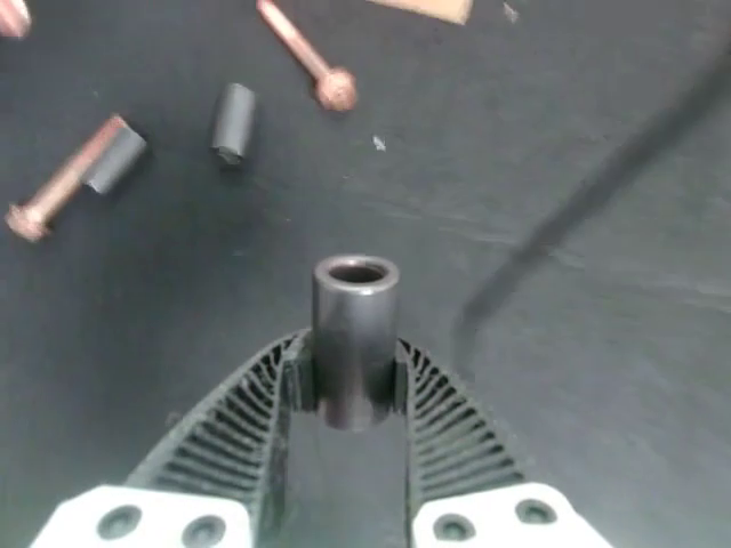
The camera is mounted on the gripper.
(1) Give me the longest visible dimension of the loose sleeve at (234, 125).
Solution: 4.0 cm.
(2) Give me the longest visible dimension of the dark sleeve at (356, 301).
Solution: 4.1 cm.
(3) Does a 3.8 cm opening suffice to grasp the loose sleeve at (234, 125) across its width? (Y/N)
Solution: Y.
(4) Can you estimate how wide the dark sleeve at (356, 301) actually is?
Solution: 1.9 cm.
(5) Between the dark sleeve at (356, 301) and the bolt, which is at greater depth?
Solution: The bolt.
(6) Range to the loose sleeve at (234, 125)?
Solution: 25.8 cm.
